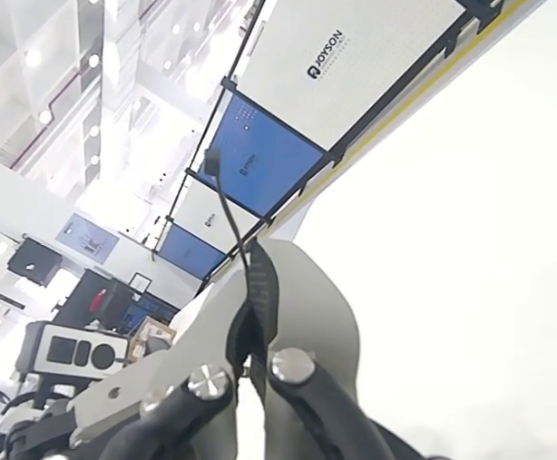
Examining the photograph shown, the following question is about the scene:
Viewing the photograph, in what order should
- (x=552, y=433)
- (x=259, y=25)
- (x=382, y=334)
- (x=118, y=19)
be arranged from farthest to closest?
1. (x=118, y=19)
2. (x=259, y=25)
3. (x=382, y=334)
4. (x=552, y=433)

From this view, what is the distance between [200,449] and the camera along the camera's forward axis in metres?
0.08

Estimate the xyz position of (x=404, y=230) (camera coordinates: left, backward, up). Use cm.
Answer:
(-11.8, -38.0, -0.3)

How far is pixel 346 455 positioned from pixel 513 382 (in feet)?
0.54

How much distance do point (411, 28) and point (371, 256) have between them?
6.451ft

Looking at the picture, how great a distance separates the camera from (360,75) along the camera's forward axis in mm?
2292

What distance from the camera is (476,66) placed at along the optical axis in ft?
1.46

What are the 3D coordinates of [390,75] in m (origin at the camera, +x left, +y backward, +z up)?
(-0.596, -2.228, 0.802)

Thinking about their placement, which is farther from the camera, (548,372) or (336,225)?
(336,225)

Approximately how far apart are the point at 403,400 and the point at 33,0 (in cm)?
527.6

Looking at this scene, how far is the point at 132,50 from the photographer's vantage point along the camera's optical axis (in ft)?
17.78

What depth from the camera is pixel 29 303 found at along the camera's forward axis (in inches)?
161.93

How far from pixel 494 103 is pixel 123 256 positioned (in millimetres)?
3695

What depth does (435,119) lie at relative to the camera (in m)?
0.46

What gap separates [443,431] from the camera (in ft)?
0.69

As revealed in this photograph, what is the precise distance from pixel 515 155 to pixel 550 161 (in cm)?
3.7

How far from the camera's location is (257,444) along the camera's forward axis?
1.295 feet

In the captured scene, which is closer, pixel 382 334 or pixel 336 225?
pixel 382 334

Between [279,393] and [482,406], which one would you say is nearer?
[279,393]

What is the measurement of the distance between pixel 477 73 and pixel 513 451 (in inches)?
14.83

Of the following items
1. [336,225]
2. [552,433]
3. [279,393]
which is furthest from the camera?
[336,225]

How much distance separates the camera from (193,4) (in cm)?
579.8

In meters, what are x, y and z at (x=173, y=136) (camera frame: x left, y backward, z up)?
(1.458, -5.763, 1.255)
